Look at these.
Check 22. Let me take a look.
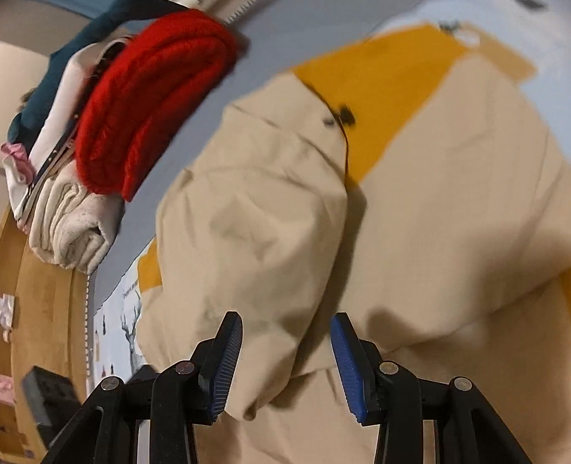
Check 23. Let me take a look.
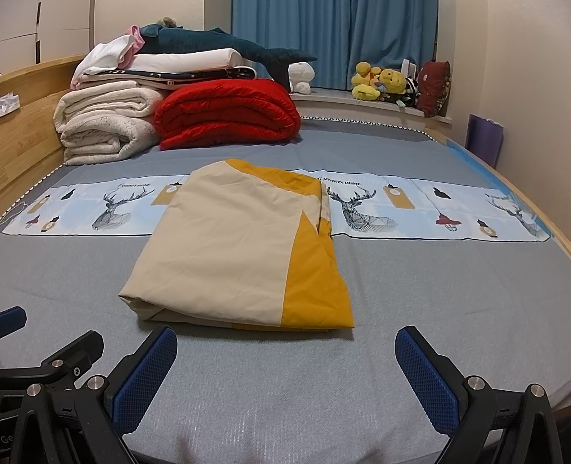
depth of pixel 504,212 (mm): 612
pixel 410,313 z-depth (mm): 340
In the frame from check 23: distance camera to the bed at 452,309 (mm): 339
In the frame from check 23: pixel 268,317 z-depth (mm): 290
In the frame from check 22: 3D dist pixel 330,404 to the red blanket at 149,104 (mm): 663
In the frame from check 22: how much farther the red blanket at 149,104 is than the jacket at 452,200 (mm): 353
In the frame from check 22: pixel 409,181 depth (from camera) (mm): 179
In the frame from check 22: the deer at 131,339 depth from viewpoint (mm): 475
